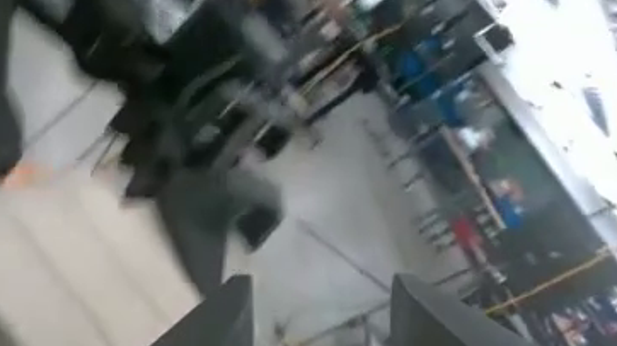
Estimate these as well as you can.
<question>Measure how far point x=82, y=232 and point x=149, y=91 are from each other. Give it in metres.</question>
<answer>0.215 metres</answer>
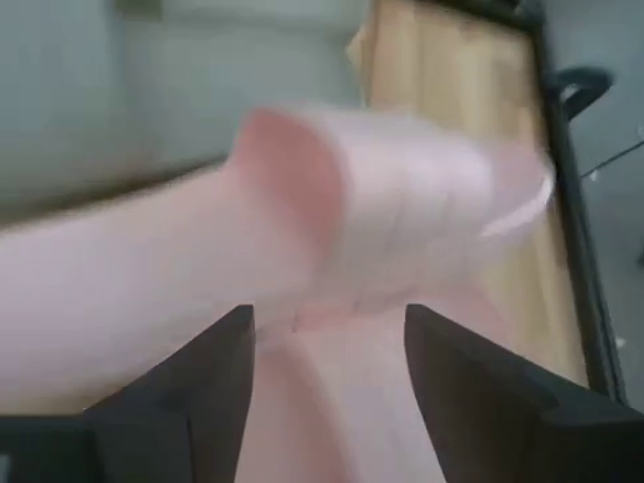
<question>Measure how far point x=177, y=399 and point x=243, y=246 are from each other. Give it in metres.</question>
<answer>0.134 metres</answer>
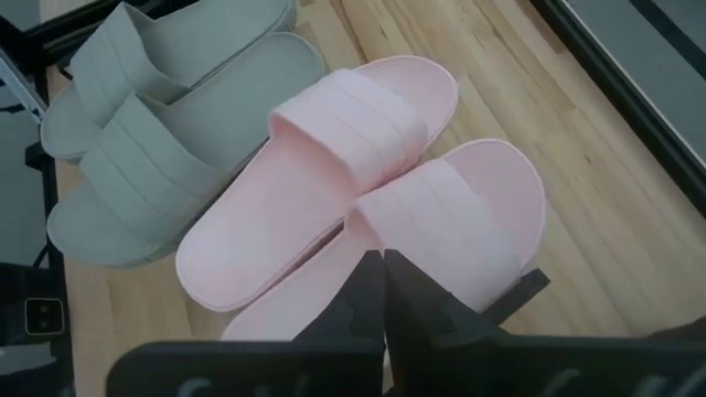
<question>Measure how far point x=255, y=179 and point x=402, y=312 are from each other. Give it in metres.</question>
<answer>0.215 metres</answer>
